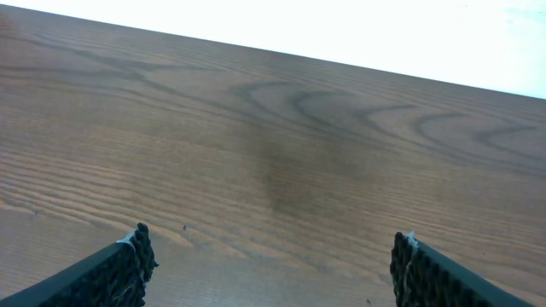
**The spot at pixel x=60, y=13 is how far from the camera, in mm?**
511 mm from the camera.

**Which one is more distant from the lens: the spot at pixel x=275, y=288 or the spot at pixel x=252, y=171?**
I think the spot at pixel x=252, y=171.

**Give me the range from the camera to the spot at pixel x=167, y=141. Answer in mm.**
Approximately 415 mm.

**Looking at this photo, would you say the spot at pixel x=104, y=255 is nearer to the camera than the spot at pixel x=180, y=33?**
Yes

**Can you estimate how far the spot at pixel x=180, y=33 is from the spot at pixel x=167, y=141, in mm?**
roughly 219 mm

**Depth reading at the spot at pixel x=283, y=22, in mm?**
It's 442 mm away.

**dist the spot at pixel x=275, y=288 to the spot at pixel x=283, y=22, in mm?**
roughly 389 mm

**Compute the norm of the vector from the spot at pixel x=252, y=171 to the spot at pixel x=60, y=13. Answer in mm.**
Around 479 mm, point to point.

